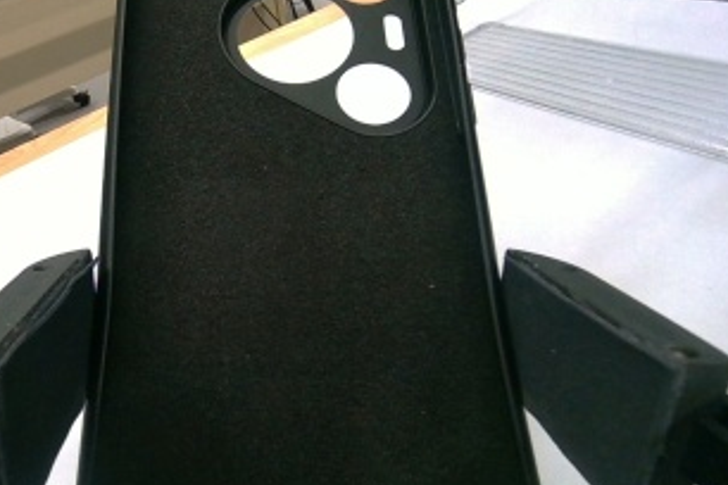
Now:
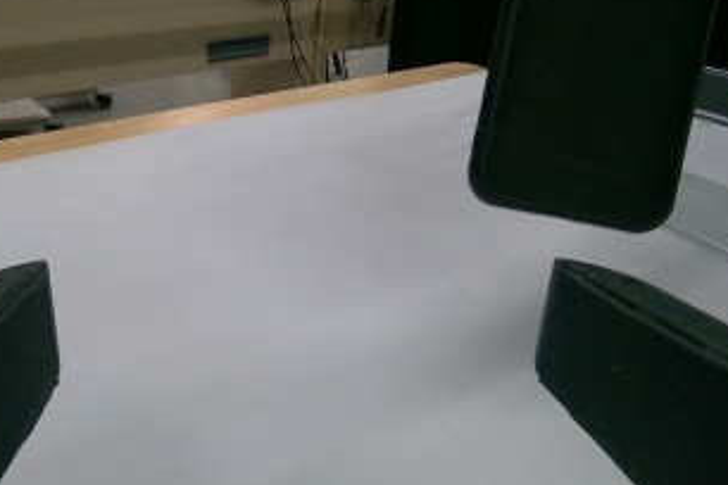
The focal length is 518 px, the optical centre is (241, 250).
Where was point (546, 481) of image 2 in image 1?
out of view
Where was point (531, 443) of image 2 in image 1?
hidden
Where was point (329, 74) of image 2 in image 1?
[297, 12]
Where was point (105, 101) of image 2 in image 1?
[83, 98]
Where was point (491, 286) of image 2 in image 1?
hidden
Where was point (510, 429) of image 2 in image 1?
hidden
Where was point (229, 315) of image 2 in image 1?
hidden
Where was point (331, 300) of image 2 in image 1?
hidden
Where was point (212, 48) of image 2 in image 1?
hidden
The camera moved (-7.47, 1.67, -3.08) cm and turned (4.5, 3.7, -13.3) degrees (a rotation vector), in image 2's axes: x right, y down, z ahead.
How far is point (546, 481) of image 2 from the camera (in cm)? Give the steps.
Match in image 1: out of view, so can't triangulate
Depth by eye ≈ 18.7 cm
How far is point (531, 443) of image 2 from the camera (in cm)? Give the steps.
Match in image 1: hidden, so can't triangulate
Depth by eye ≈ 20.0 cm
